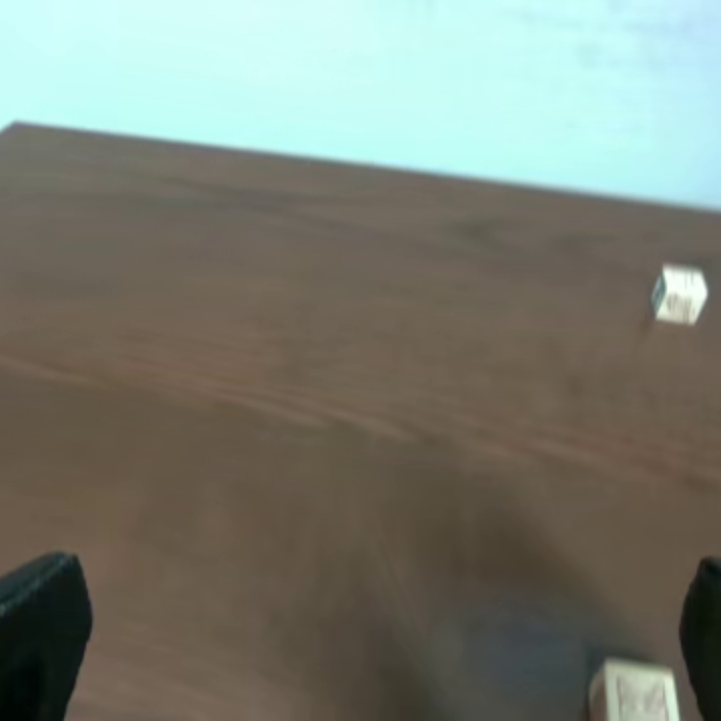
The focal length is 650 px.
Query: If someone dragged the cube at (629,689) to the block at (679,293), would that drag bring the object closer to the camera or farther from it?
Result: Farther.
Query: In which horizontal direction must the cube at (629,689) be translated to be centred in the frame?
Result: Left.
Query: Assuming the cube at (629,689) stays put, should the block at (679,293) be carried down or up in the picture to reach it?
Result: Down.
